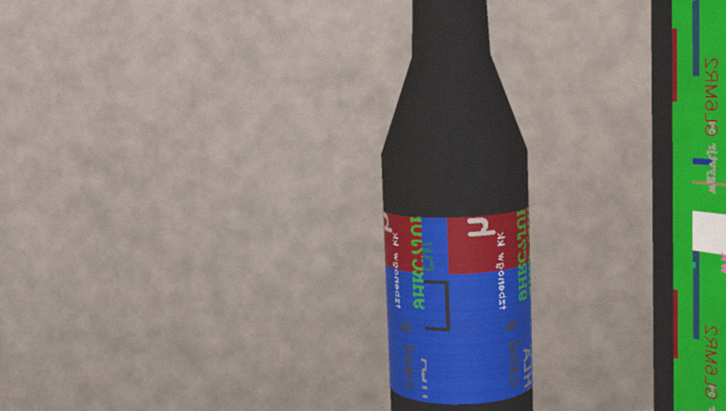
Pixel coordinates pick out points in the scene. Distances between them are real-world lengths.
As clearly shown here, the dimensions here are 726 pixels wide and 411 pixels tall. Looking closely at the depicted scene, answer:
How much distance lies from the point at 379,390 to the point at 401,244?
2.413 metres

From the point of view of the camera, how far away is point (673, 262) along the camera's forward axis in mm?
373

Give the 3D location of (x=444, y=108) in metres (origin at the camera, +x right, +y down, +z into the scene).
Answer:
(0.032, -0.038, 0.442)

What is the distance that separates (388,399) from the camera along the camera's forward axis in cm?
282.4

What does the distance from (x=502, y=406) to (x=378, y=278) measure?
2333mm

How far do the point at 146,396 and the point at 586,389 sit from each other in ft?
3.671

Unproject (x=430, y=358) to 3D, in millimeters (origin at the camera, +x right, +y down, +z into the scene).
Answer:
(27, 61, 451)

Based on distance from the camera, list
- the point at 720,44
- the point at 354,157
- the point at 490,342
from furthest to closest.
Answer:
the point at 354,157 > the point at 490,342 > the point at 720,44

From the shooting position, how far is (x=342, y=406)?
2.849 meters

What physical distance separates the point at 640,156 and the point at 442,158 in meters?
2.276

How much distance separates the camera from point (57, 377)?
2.984 meters

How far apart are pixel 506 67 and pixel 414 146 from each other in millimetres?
2255

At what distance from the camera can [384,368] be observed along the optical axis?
281.5 centimetres

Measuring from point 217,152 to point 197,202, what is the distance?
13.7cm

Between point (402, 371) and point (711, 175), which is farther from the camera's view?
point (402, 371)

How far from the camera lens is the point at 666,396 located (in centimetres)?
38.3

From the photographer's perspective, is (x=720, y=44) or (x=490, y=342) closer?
(x=720, y=44)

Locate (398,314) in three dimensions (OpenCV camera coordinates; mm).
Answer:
(14, 44, 460)

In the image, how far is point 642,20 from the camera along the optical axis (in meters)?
2.586

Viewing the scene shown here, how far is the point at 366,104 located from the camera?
2.731 m

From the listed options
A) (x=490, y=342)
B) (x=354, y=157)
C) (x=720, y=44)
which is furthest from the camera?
(x=354, y=157)

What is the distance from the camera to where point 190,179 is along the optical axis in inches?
111.80
